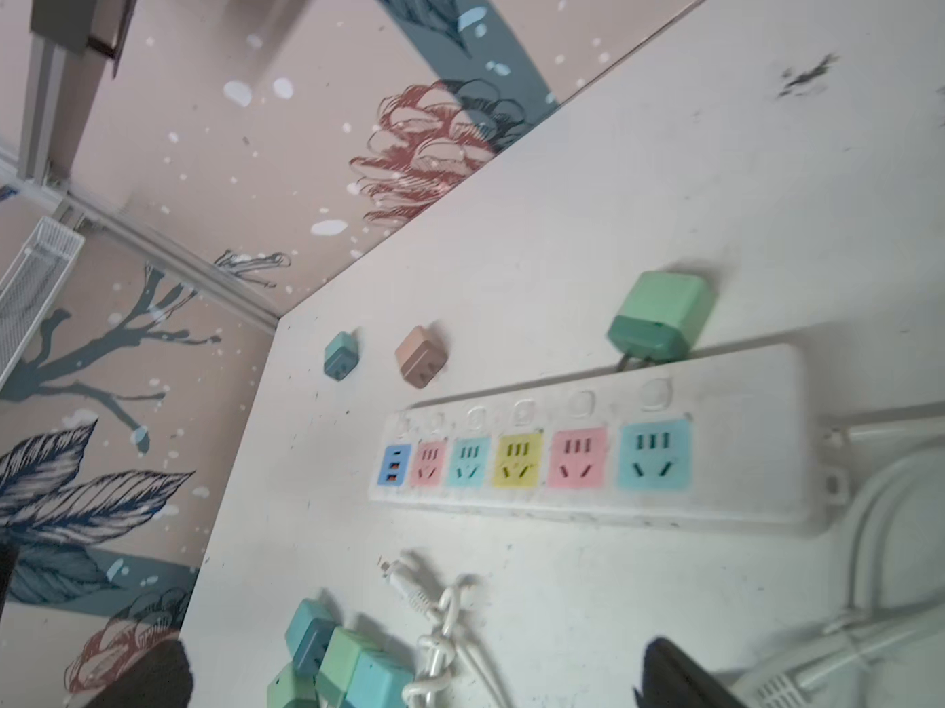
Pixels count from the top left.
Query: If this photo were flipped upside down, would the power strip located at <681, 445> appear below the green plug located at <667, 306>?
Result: no
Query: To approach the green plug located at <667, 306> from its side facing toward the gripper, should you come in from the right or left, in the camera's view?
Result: left
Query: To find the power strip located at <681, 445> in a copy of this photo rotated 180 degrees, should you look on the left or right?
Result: left
